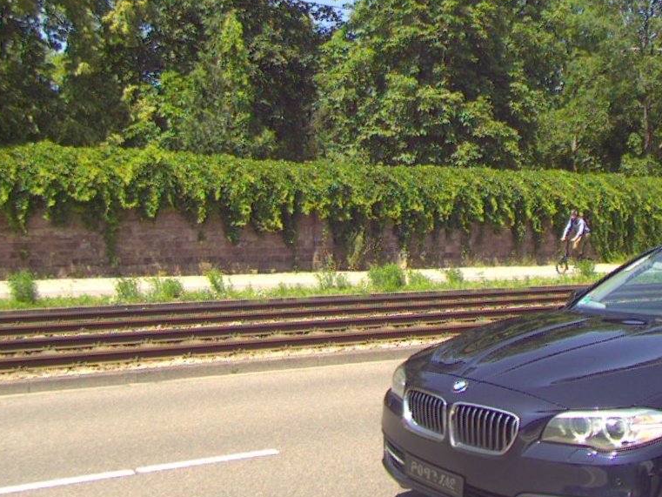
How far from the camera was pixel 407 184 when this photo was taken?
24899mm

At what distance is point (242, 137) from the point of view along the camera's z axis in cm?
2388

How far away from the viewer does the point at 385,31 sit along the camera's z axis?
29.3 metres

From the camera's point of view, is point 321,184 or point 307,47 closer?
point 321,184

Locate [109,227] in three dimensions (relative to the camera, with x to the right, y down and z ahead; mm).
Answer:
(-5331, -495, 20607)

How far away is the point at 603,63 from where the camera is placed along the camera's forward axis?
4761cm

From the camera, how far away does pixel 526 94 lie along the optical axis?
29.7 metres

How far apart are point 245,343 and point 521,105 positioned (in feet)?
75.7

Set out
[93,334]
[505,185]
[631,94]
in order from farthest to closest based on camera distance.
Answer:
[631,94] → [505,185] → [93,334]

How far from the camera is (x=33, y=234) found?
1976 centimetres

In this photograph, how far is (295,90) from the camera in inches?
1416

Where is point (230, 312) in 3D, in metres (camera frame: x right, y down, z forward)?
(-1.63, 0.99, 13.87)

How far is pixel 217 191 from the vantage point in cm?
2179

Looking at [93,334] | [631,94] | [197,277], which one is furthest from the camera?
[631,94]

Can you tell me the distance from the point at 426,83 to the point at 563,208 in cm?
597

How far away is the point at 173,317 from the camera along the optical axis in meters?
13.4

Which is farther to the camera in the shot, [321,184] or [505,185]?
[505,185]

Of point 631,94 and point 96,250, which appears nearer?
point 96,250

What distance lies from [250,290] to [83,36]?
12.6 meters

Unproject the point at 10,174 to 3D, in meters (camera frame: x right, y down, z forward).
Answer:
(-7.18, -1.59, 19.18)

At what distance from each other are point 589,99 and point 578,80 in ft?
17.5

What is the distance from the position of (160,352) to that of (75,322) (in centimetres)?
305

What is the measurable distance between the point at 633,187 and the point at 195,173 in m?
16.5
